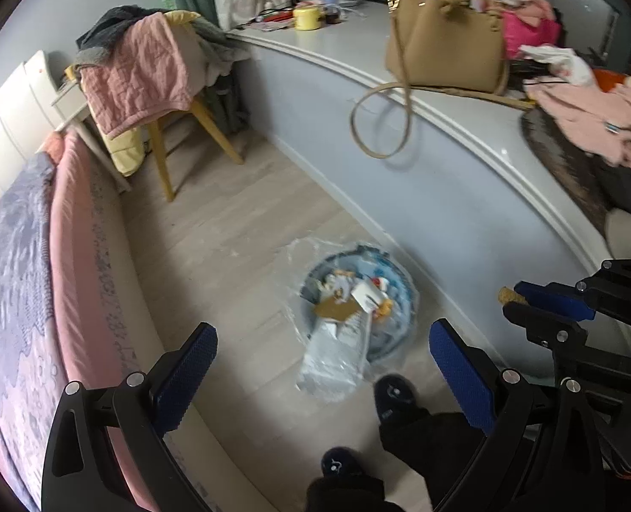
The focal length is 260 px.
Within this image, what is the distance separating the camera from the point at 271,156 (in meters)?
1.116

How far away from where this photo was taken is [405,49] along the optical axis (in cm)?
30.5

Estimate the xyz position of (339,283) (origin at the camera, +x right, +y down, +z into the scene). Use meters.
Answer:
(0.050, 0.058, 0.553)

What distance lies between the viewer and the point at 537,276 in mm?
365

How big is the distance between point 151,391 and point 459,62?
52.4 centimetres

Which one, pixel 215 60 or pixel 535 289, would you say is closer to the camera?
pixel 535 289

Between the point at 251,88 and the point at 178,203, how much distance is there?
0.605m

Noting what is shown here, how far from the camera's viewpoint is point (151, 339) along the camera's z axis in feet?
2.392

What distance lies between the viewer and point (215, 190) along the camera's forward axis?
3.471 feet

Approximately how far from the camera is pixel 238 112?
1.134 m

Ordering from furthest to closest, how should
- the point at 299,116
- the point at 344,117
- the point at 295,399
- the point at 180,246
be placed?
the point at 180,246
the point at 299,116
the point at 295,399
the point at 344,117

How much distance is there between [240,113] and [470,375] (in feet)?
4.545

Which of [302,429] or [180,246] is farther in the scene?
[180,246]

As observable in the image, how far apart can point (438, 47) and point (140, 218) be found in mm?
1290

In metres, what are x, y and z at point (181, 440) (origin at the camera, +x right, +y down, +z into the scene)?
(-0.349, 0.476, 0.483)

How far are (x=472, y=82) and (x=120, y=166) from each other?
1048mm

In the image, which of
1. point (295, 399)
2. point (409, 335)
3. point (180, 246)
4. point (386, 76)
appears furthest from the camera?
point (180, 246)

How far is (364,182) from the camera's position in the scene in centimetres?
74.2

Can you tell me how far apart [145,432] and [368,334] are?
461mm

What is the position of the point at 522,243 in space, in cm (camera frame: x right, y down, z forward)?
(37.5, -2.2, 36.7)

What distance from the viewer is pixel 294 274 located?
564 millimetres

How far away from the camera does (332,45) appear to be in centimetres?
48.1

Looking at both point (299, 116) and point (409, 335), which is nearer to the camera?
point (409, 335)
